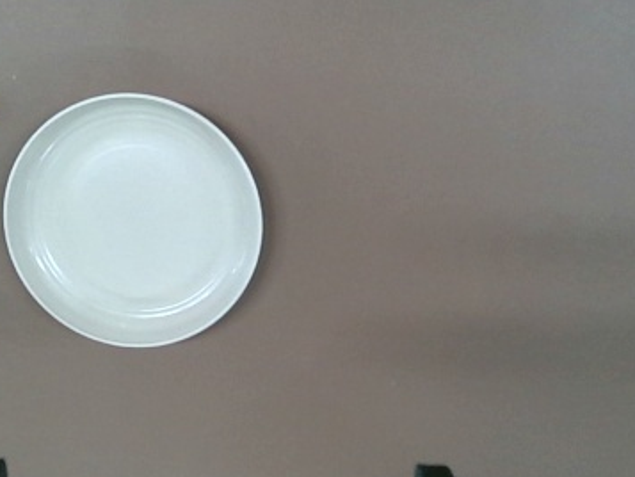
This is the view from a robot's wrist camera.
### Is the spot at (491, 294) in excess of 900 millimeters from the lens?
Nope

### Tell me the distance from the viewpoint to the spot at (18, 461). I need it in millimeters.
Approximately 588 millimeters

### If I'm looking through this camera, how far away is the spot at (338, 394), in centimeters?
Approximately 58.3 centimeters

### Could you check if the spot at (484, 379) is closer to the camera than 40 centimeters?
Nope

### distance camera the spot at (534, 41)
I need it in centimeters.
Approximately 52.2 centimeters

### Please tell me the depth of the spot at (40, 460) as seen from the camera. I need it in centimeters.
Approximately 58.8 centimeters

